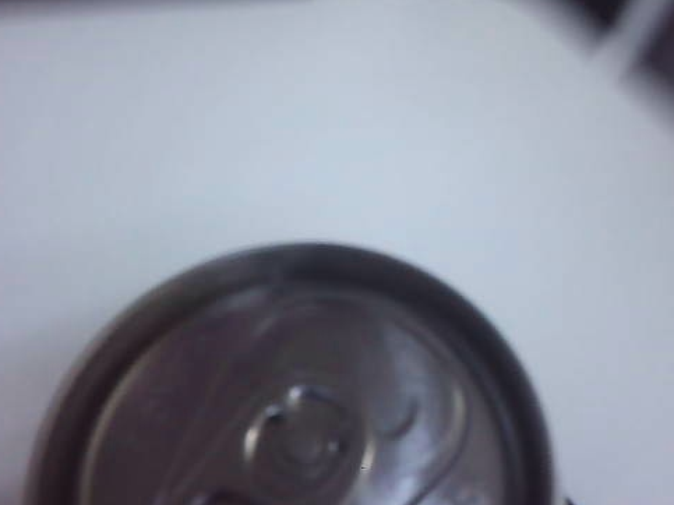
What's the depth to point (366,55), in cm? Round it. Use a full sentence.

The estimated depth of point (366,55) from the camera is 39cm.

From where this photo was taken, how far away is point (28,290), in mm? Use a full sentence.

Point (28,290) sits 243mm from the camera.

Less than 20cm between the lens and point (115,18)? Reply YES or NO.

NO.

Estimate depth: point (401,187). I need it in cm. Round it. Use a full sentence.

Relative to the camera, point (401,187) sits at a depth of 31cm.

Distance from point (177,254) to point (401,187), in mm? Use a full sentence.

In the real scene, point (401,187) and point (177,254) are separated by 114mm, point to point.

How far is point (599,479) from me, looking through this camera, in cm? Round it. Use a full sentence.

Point (599,479) appears at a camera distance of 23cm.

